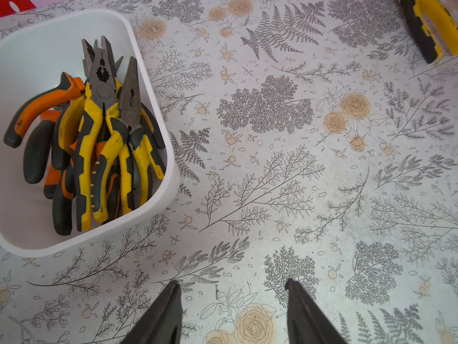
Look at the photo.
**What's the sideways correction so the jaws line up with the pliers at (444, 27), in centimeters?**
29.9 cm to the right

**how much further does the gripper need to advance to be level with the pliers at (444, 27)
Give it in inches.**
11.0 in

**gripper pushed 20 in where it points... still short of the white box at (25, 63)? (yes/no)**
No

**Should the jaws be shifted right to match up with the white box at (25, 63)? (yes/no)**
No

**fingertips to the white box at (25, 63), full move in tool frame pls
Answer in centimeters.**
24.8 cm to the left, then 9.9 cm up, then 19.4 cm forward

